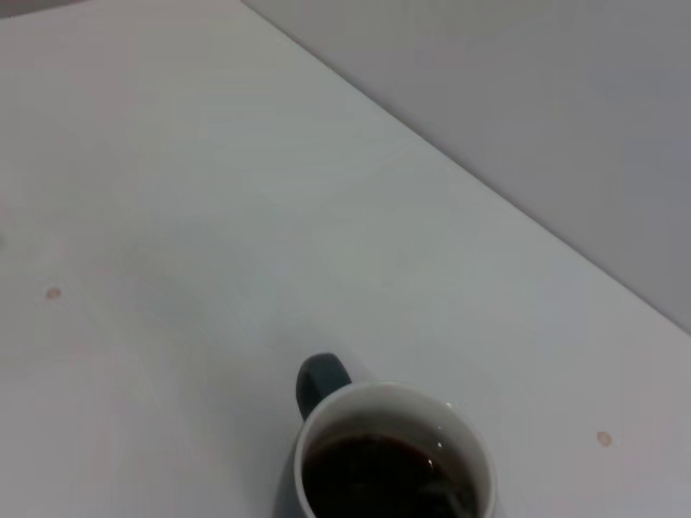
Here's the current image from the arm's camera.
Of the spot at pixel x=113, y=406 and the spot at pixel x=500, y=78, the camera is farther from the spot at pixel x=500, y=78.
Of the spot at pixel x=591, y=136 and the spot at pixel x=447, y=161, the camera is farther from the spot at pixel x=447, y=161.
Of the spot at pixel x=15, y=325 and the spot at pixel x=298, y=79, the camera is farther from the spot at pixel x=298, y=79.
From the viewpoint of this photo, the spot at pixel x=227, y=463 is 33.3 cm away.
